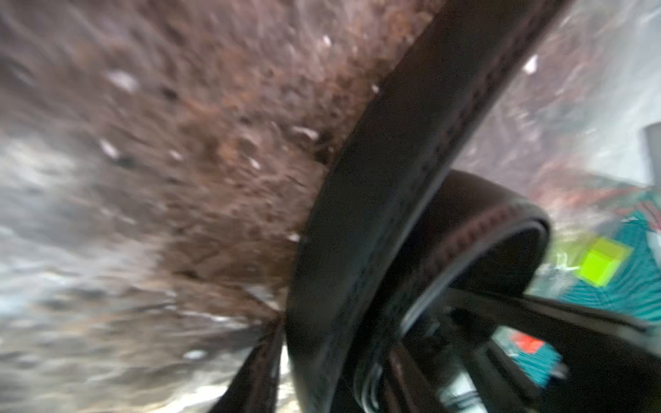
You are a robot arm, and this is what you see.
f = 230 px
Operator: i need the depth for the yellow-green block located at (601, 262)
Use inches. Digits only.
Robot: 12.4
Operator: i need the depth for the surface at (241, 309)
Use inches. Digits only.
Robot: 3.3
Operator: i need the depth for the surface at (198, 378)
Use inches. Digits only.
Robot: 3.5
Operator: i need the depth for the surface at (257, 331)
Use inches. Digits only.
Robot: 3.6
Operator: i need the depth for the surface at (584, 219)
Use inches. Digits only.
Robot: 9.9
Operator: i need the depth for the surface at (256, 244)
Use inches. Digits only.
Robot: 3.0
